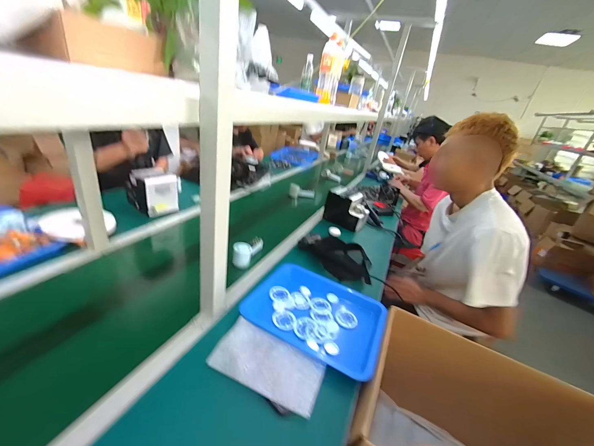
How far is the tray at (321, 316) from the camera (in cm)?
68.2
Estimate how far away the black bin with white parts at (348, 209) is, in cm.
119.8
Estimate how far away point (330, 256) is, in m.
0.89
